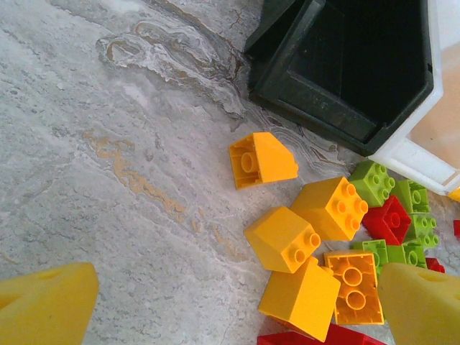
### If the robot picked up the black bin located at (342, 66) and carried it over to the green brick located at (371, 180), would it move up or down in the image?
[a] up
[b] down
[b]

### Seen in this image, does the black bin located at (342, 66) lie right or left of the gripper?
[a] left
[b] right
[b]

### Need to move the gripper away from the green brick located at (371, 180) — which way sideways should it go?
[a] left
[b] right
[a]

